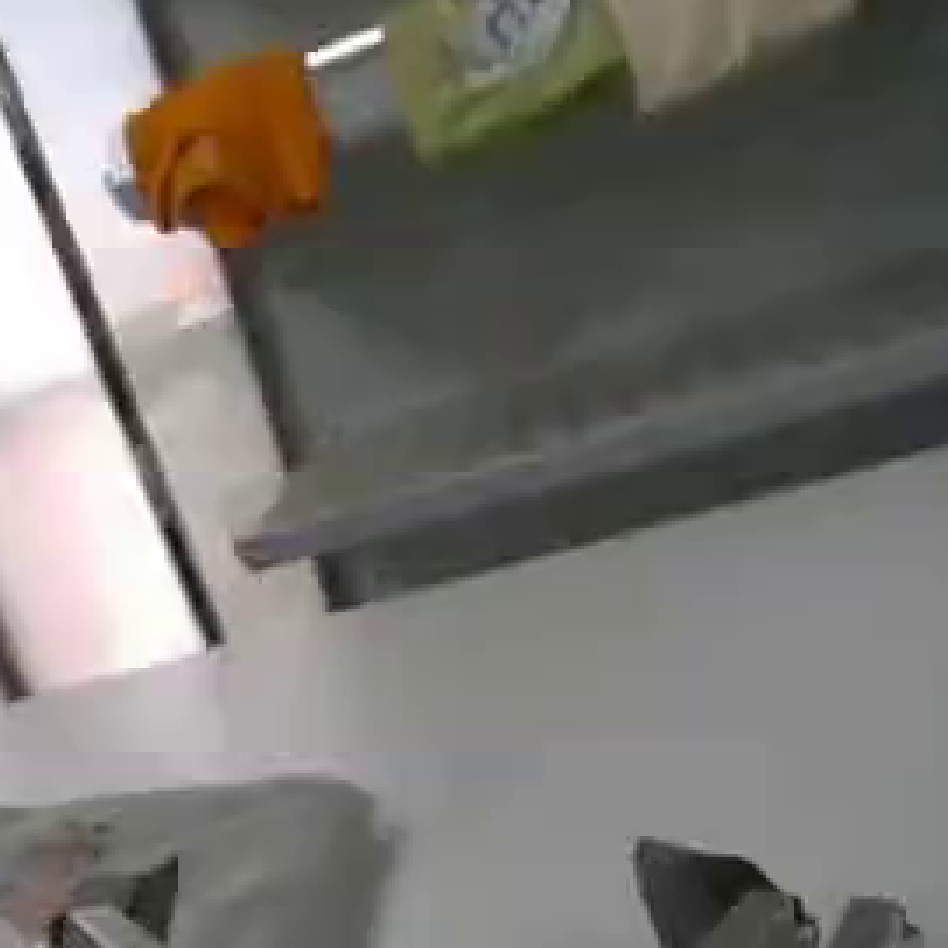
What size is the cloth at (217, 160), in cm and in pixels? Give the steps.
Physical size ≈ 18.5 cm
Edges: (142, 187), (324, 124)
Apparent size = √((324 - 142)² + (187 - 124)²) = 193 px
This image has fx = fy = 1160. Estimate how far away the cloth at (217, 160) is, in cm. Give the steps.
Depth = focal length × physical size / apparent size = 1160 × 18.5 / 193 = 111.2 cm
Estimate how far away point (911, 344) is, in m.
1.05
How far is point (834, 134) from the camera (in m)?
1.32
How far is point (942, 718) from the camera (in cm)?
33.6
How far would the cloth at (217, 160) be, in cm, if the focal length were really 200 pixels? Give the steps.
Depth = focal length × physical size / apparent size = 200 × 18.5 / 193 = 19.2 cm
